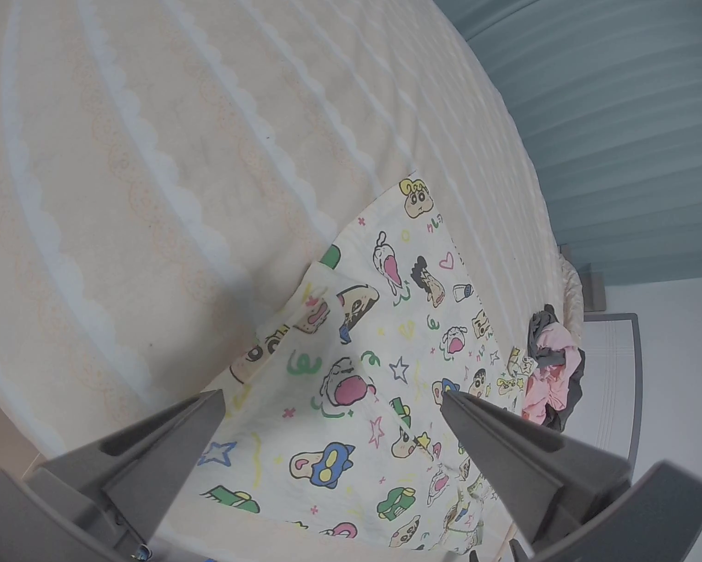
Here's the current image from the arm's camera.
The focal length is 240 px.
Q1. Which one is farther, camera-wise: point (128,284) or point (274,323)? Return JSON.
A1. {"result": "point (274,323)"}

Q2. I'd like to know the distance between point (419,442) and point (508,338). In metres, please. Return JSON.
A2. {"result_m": 0.304}

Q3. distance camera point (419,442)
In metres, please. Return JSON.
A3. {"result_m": 0.210}

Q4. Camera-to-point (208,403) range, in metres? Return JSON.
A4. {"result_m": 0.073}

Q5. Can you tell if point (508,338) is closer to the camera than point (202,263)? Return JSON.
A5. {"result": false}

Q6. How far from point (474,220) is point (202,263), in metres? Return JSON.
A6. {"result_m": 0.370}

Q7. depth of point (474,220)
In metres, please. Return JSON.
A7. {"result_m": 0.349}

